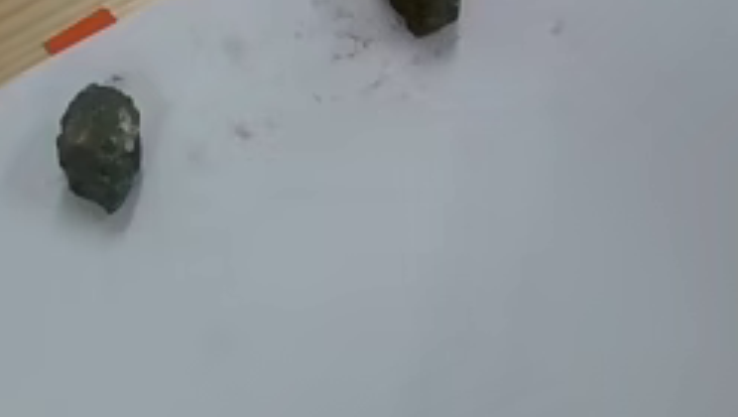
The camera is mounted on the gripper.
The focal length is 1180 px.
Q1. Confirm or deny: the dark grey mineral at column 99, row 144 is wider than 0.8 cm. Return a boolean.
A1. True

